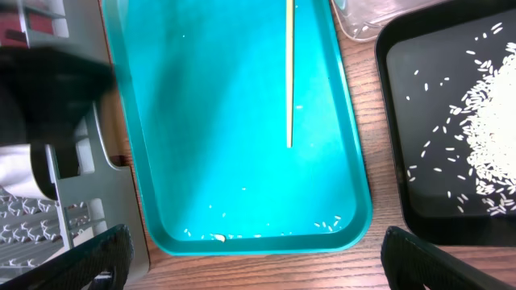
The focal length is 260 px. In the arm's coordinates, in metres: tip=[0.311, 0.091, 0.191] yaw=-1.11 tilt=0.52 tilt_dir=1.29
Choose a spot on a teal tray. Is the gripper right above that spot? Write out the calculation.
Teal tray: pixel (239, 188)
Going straight down, the gripper lands at: (329, 163)
Error right in the image: about -0.107 m
Error up in the image: about -0.038 m
Image right, in the arm's axes = (cos(yaw), sin(yaw)) = (cos(-1.11), sin(-1.11)) = (0.445, -0.896)
Image up, in the arm's axes = (-sin(yaw), cos(yaw)) = (0.896, 0.445)
Move = error right * image right + error up * image up = -0.107 * (0.445, -0.896) + (-0.038) * (0.896, 0.445) = (-0.082, 0.079) m
Goal = tip + move = (0.311, 0.091) + (-0.082, 0.079) = (0.229, 0.170) m
Length of the move = sqrt((-0.082)^2 + 0.079^2) = 0.114 m
Lined up (within 0.02 m)? 0.114 >= 0.02, so no
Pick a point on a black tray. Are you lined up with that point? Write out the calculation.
Black tray: pixel (425, 40)
Going straight down, the gripper lands at: (329, 163)
Error right in the image: about 0.080 m
Error up in the image: about 0.117 m
Image right, in the arm's axes = (cos(yaw), sin(yaw)) = (cos(-1.11), sin(-1.11)) = (0.445, -0.896)
Image up, in the arm's axes = (-sin(yaw), cos(yaw)) = (0.896, 0.445)
Move = error right * image right + error up * image up = 0.080 * (0.445, -0.896) + 0.117 * (0.896, 0.445) = (0.140, -0.020) m
Goal = tip + move = (0.311, 0.091) + (0.140, -0.020) = (0.451, 0.071) m
Length of the move = sqrt(0.140^2 + (-0.020)^2) = 0.141 m
Lined up (within 0.02 m)? 0.141 >= 0.02, so no
